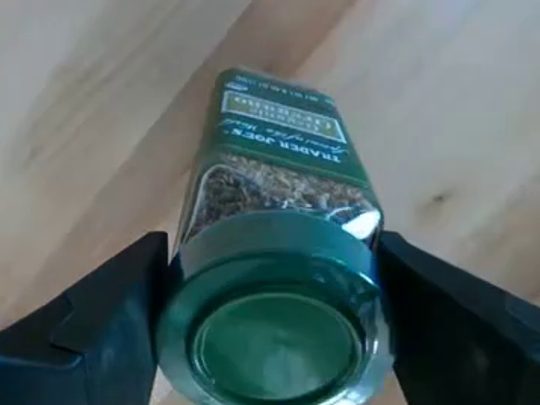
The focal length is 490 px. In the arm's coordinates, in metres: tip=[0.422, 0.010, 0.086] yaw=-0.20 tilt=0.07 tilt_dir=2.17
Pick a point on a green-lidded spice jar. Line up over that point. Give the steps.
Green-lidded spice jar: pixel (273, 330)
Going straight down, the gripper lands at: (271, 251)
Error right in the picture ≈ -0.001 m
Error up in the picture ≈ -0.001 m
Picture right, in the arm's axes = (cos(yaw), sin(yaw)) = (cos(-0.20), sin(-0.20)) = (0.980, -0.199)
Picture up, in the arm's axes = (-sin(yaw), cos(yaw)) = (0.199, 0.980)
Move = error right × picture right + error up × picture up = -0.001 × (0.980, -0.199) + (-0.001) × (0.199, 0.980) = (-0.001, -0.001) m
Goal = tip + move = (0.422, 0.010) + (-0.001, -0.001) = (0.421, 0.009) m
Length of the move = √((-0.001)² + (-0.001)²) = 0.001 m
Lined up before moving (within 0.02 m)? 0.001 < 0.02, so yes
